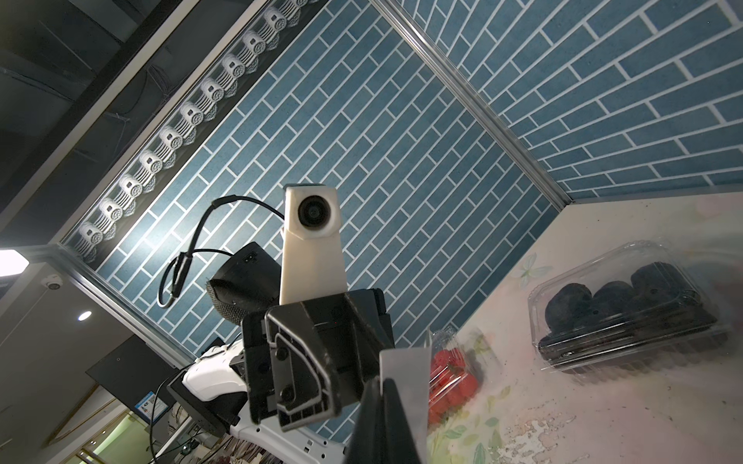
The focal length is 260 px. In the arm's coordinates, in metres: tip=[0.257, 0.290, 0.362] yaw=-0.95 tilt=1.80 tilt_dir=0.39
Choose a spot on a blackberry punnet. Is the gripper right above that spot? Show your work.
Blackberry punnet: pixel (619, 309)
Where the gripper would land: (413, 425)
Error right in the image ~ 0.174 m
Error up in the image ~ 0.238 m
Image right, in the arm's axes = (cos(yaw), sin(yaw)) = (cos(-0.95), sin(-0.95)) = (0.582, -0.813)
Image up, in the arm's axes = (-sin(yaw), cos(yaw)) = (0.813, 0.582)
Move = error right * image right + error up * image up = 0.174 * (0.582, -0.813) + 0.238 * (0.813, 0.582) = (0.295, -0.003) m
New position = tip + move = (0.257, 0.290) + (0.295, -0.003) = (0.552, 0.287) m
Distance to move = sqrt(0.295**2 + (-0.003)**2) = 0.295 m
Lined up (within 0.02 m)? 0.295 >= 0.02, so no
